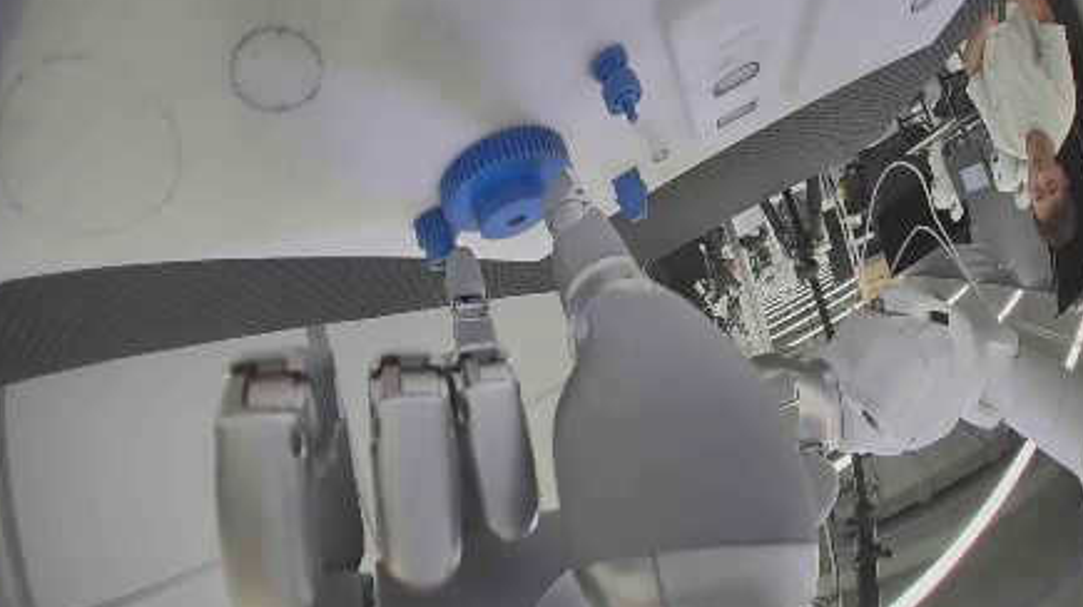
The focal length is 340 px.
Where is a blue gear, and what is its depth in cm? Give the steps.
Pixel: (496, 187)
Endpoints: (475, 231), (526, 128)
Size in pixels = √((526 - 475)² + (231 - 128)²) = 115 px
True size ≈ 4.5 cm
Distance from the camera = focal length · true size / size in pixels = 340 · 4.5 / 115 = 13.3 cm
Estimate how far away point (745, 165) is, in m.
0.294
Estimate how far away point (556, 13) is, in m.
0.084
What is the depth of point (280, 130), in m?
0.075
